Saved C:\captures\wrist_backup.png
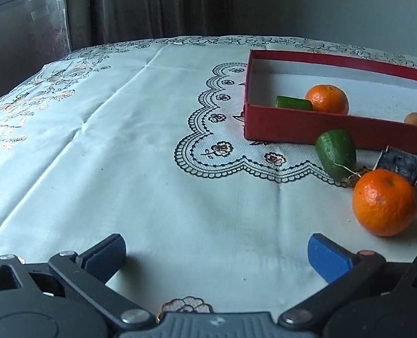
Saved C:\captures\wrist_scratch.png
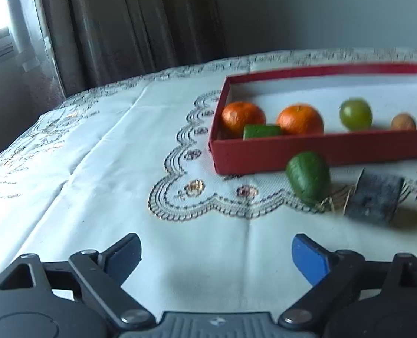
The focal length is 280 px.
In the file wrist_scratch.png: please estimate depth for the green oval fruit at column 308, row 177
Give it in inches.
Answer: Depth: 7.0 inches.
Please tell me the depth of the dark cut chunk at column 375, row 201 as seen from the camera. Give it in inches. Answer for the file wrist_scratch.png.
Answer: Depth: 5.7 inches.
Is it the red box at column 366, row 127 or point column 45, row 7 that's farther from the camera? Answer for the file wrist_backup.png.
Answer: The farther one is point column 45, row 7.
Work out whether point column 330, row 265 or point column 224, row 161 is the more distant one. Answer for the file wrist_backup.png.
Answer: Point column 224, row 161, I'd say.
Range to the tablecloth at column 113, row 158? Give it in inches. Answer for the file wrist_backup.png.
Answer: It's roughly 9.1 inches from the lens.
